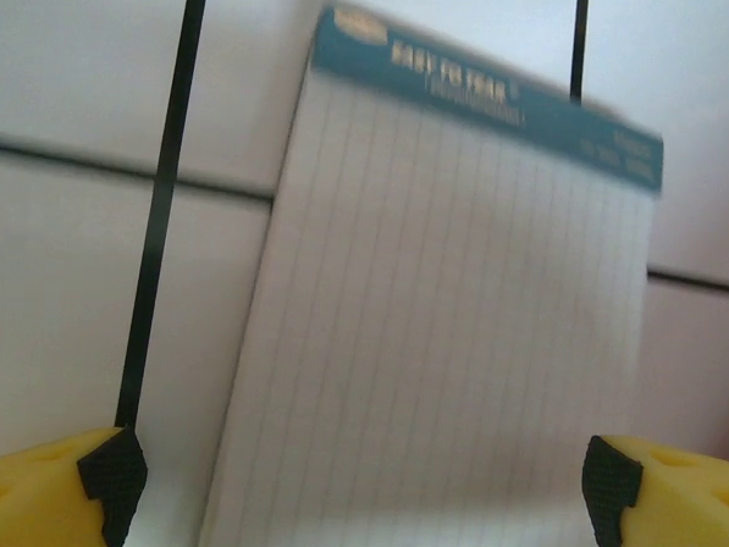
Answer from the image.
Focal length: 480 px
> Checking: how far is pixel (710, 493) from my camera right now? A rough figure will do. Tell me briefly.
Pixel (710, 493) sits 7 centimetres from the camera.
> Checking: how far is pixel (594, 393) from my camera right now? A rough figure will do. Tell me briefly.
Pixel (594, 393) sits 13 centimetres from the camera.
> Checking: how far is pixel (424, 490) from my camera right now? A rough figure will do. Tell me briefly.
Pixel (424, 490) sits 11 centimetres from the camera.
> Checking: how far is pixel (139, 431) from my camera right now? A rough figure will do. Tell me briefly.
Pixel (139, 431) sits 9 centimetres from the camera.
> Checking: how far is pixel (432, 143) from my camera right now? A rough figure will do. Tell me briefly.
Pixel (432, 143) sits 12 centimetres from the camera.
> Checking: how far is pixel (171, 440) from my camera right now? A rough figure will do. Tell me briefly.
Pixel (171, 440) sits 9 centimetres from the camera.
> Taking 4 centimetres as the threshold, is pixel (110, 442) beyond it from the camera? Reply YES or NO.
YES
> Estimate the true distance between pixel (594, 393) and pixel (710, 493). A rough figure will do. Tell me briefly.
Measured point to point, pixel (594, 393) and pixel (710, 493) are 6 centimetres apart.
